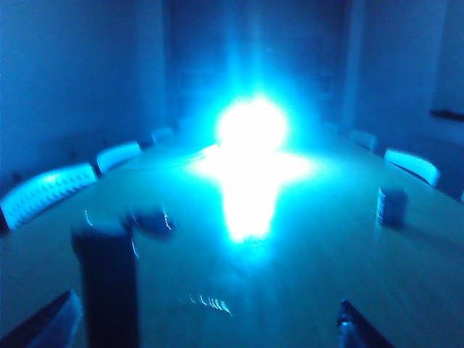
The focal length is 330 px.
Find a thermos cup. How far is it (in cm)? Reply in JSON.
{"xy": [109, 286], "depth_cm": 38.7}
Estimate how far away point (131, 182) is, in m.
1.34
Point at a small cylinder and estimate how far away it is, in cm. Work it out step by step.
Pixel: (391, 206)
Edges: (390, 227), (392, 189)
Size in pixels = sqrt((392 - 390)^2 + (227 - 189)^2) = 38 px
Real size ≈ 10.3 cm
Distance from the camera = focal length * real size / size in pixels = 330 * 10.3 / 38 = 89.4 cm
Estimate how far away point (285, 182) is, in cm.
127.7
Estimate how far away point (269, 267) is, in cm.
68.7
